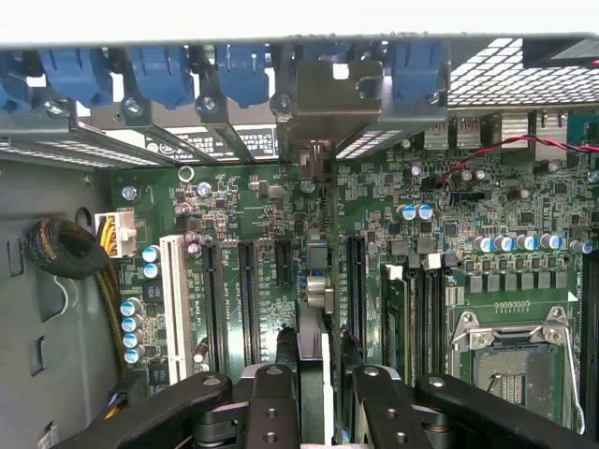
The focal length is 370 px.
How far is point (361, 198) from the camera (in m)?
0.212
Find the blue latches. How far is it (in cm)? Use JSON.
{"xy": [160, 76], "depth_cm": 8.5}
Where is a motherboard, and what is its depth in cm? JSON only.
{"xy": [244, 207], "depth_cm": 21.0}
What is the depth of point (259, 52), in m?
0.088
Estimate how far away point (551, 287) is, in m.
0.216
